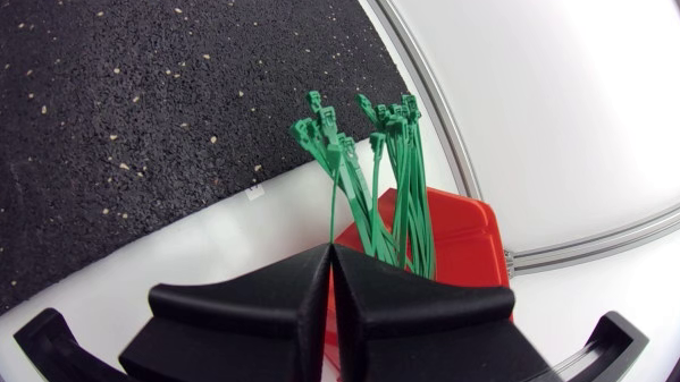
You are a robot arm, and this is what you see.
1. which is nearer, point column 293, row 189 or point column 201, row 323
point column 201, row 323
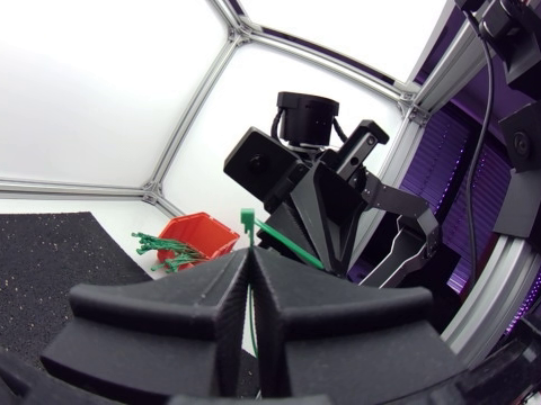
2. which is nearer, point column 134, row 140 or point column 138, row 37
point column 138, row 37
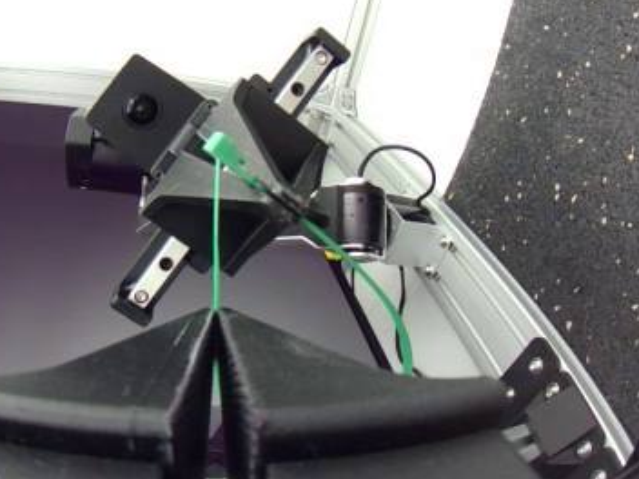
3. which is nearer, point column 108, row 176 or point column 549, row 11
point column 108, row 176
